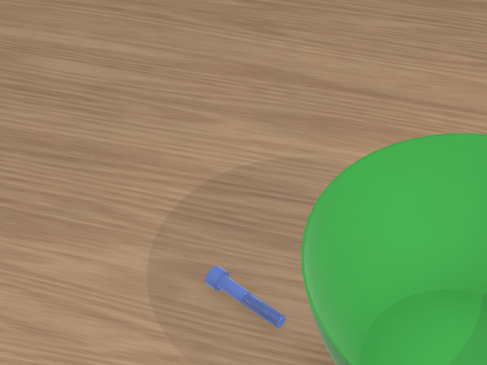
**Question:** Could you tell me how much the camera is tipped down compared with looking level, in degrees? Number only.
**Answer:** 44

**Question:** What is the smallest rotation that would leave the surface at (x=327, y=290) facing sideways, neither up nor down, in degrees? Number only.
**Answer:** 22

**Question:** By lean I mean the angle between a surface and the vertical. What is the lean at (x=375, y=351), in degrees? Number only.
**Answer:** 90

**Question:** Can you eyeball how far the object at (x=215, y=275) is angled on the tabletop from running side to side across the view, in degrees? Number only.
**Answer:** 41

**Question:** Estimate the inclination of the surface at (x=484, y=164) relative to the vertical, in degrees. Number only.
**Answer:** 17

